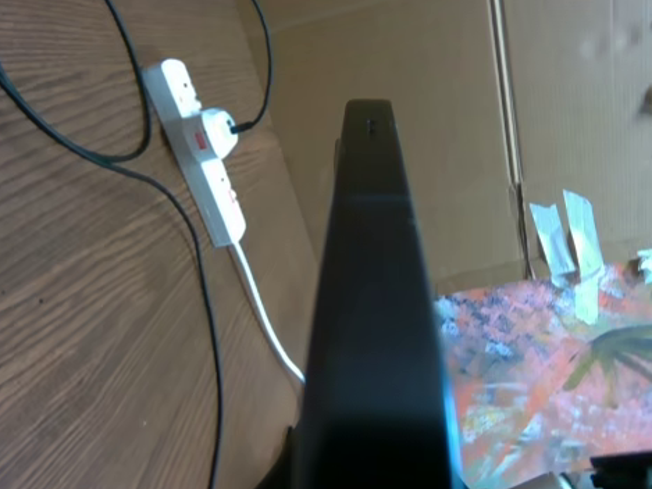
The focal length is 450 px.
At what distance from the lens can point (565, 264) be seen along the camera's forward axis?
36.50 inches

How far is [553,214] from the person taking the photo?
887mm

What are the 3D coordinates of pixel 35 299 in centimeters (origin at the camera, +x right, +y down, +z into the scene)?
(-18.0, 3.4, 30.0)

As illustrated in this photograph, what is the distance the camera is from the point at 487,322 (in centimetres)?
100.8

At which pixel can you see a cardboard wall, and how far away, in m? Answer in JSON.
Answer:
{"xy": [484, 121], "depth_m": 0.836}

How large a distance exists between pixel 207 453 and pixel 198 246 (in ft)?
0.680

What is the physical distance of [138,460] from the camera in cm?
35.4

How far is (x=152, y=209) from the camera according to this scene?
1.446 ft

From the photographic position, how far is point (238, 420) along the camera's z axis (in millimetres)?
510

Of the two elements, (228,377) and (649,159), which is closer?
(228,377)

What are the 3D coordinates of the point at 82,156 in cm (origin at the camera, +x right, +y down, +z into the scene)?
(-18.5, -6.8, 36.6)

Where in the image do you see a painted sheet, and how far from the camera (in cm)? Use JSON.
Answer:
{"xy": [649, 342], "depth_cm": 97.9}

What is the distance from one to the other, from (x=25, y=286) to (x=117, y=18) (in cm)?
28.7

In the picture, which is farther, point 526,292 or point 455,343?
point 455,343

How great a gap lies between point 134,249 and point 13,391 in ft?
0.502

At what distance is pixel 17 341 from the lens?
283mm

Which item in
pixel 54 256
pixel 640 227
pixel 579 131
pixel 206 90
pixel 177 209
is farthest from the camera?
pixel 640 227

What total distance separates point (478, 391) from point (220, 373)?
2.646 feet

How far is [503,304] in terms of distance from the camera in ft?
3.225
